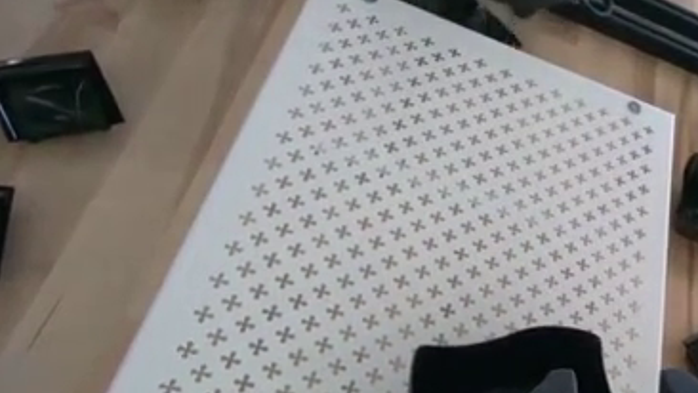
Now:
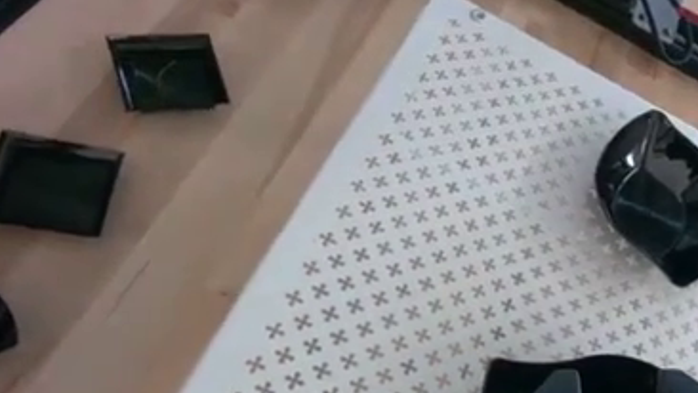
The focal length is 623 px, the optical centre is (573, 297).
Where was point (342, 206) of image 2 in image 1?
[245, 213]
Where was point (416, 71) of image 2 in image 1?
[309, 62]
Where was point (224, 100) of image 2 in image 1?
[119, 119]
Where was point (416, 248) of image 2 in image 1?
[330, 246]
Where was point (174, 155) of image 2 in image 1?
[73, 183]
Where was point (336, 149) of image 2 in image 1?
[231, 154]
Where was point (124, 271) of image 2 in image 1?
[35, 311]
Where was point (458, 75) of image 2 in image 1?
[355, 62]
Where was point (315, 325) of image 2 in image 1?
[230, 338]
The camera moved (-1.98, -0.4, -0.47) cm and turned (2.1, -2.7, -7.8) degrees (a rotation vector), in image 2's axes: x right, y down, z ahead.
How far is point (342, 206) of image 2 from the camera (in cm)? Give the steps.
Same point in image 1: (245, 213)
Lens distortion: small
Corrected for the turn = (245, 213) rotated by (-2.1, 2.7, 7.8) degrees = (296, 197)
Disparity in x = 296 - 342 = -46 px
Pixels from centre = 296 - 573 = -277 px
Depth = (focal length · move right - pixels from centre · move ahead) / disparity = (623 · (-1.98) - (-277) · (-0.47)) / (-46) = (-1233.54 - 130.19) / (-46) = -1363.73 / (-46) = 29.6 cm
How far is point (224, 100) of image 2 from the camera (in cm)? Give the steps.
Same point in image 1: (119, 119)
Lens distortion: small
Corrected for the turn = (119, 119) rotated by (-2.1, 2.7, 7.8) degrees = (192, 93)
Disparity in x = 192 - 224 = -32 px
Pixels from centre = 192 - 573 = -381 px
Depth = (focal length · move right - pixels from centre · move ahead) / disparity = (623 · (-1.98) - (-381) · (-0.47)) / (-32) = (-1233.54 - 179.07) / (-32) = -1412.61 / (-32) = 44.1 cm
